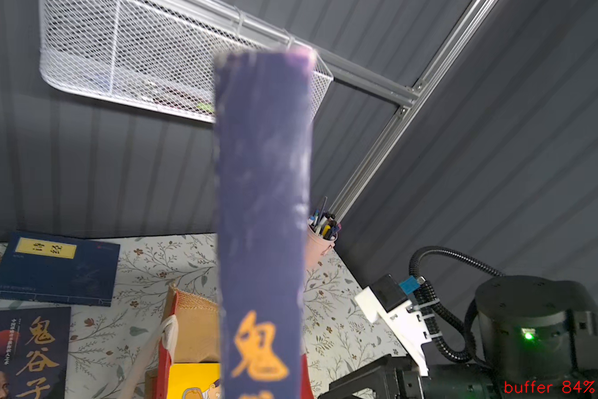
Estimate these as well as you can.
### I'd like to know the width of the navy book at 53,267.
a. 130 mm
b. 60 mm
a.

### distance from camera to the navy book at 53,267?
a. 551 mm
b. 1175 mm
a.

